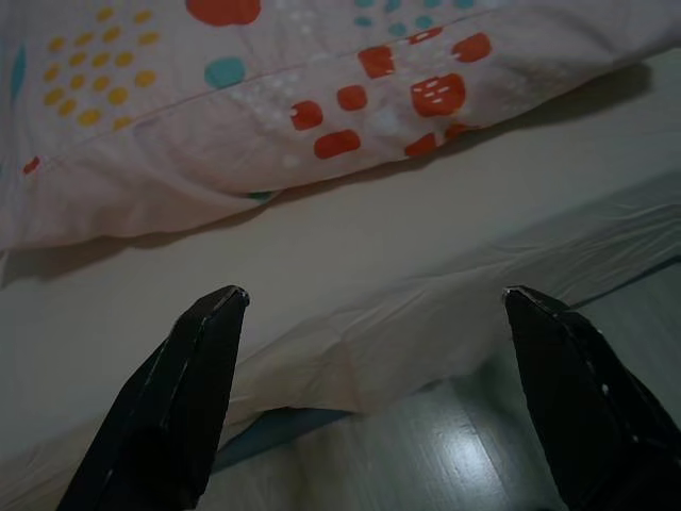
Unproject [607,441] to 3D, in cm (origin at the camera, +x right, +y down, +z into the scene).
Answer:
(4.2, 3.0, 6.9)

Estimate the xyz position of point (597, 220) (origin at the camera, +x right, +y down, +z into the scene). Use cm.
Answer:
(24.5, -3.0, 41.9)

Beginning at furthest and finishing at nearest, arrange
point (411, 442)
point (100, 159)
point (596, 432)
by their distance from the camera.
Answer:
point (411, 442) > point (100, 159) > point (596, 432)

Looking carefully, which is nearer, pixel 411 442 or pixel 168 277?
pixel 168 277

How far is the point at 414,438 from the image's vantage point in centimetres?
74.3

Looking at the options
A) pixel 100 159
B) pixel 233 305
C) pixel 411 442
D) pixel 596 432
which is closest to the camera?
pixel 596 432

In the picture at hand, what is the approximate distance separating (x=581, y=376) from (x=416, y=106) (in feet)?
0.99

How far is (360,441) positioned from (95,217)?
0.59m

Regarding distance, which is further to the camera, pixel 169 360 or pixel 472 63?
pixel 472 63

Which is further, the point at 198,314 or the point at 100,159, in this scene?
the point at 100,159

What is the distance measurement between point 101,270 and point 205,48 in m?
0.22

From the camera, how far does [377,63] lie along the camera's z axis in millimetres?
325

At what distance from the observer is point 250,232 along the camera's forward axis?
38.9 cm

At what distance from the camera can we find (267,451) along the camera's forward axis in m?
0.78

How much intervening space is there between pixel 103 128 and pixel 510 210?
1.100ft

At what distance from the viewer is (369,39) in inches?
12.72

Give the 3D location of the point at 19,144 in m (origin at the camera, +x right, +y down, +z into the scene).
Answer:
(-0.250, -0.083, 0.336)

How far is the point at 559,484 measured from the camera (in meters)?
0.08

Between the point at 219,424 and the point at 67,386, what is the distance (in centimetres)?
33.4

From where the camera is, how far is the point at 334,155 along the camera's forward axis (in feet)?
1.19

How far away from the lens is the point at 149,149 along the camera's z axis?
311 millimetres

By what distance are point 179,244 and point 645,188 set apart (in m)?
0.45

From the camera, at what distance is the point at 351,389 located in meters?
0.47
